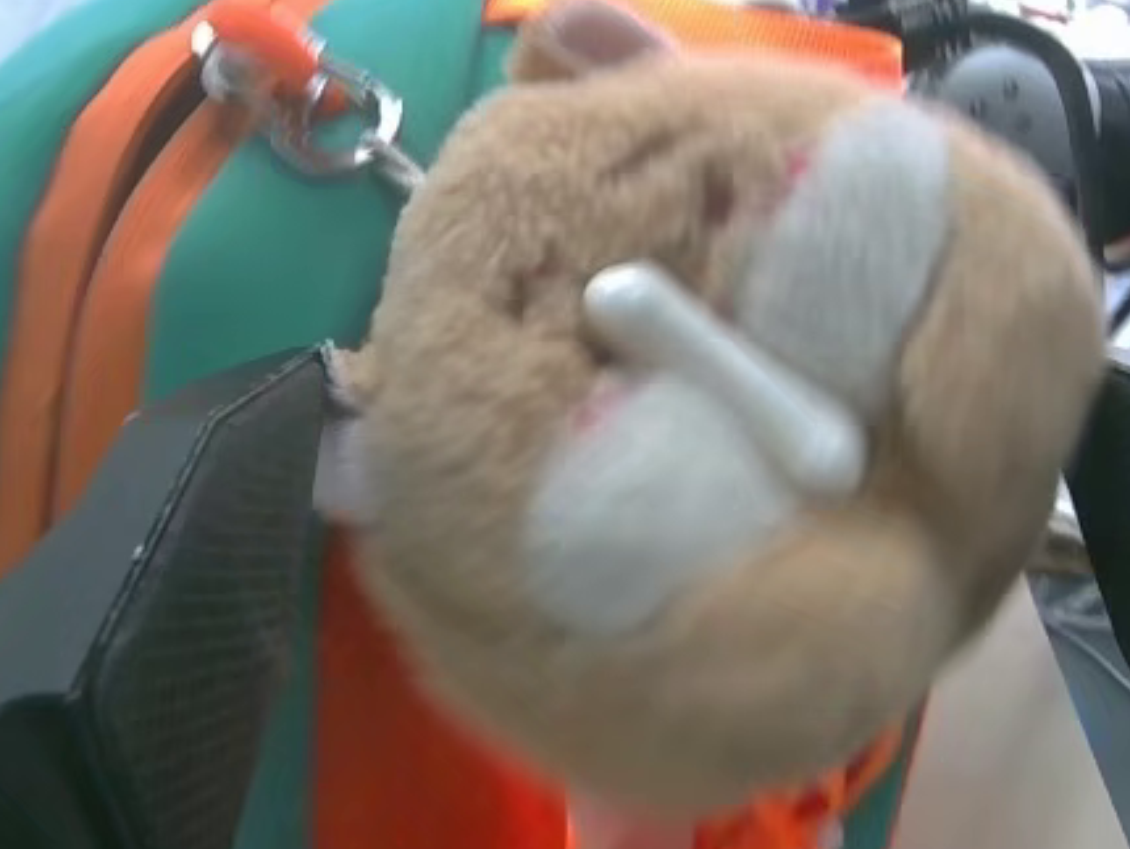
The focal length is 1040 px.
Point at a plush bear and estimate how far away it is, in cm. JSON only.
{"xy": [718, 385], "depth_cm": 8.3}
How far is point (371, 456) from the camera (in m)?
0.092
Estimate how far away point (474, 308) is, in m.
0.092
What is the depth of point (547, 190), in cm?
9.2
